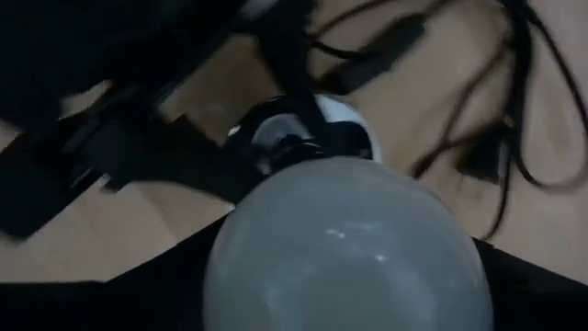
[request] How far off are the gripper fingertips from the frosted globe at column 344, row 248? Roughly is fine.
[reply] 5 cm
